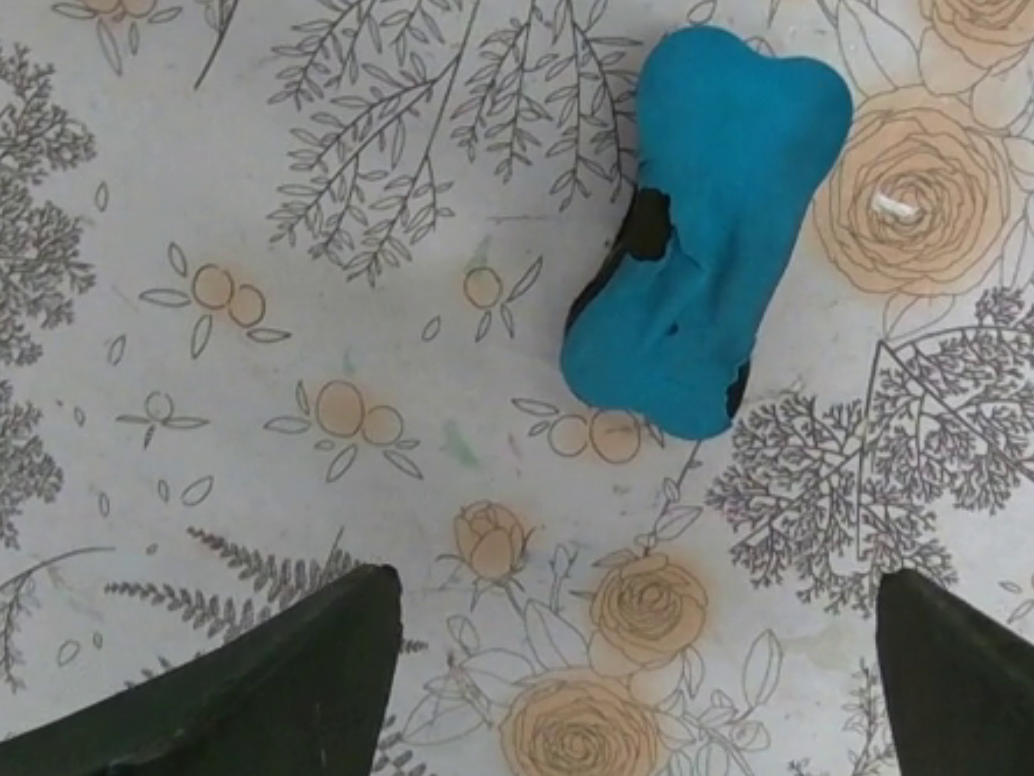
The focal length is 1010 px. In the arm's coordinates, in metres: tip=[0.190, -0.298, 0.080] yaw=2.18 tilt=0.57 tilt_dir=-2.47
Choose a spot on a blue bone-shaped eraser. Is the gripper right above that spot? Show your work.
Blue bone-shaped eraser: pixel (741, 110)
Going straight down, the gripper lands at: (654, 443)
Error right in the picture ~ 0.015 m
Error up in the picture ~ 0.067 m
Picture right, in the arm's axes = (cos(yaw), sin(yaw)) = (cos(2.18), sin(2.18)) = (-0.572, 0.820)
Picture up, in the arm's axes = (-sin(yaw), cos(yaw)) = (-0.820, -0.572)
Move = error right * picture right + error up * picture up = 0.015 * (-0.572, 0.820) + 0.067 * (-0.820, -0.572) = (-0.064, -0.026) m
Goal = tip + move = (0.190, -0.298) + (-0.064, -0.026) = (0.126, -0.324) m
Distance to move = sqrt((-0.064)**2 + (-0.026)**2) = 0.069 m
Lined up (within 0.02 m)? 0.069 >= 0.02, so no
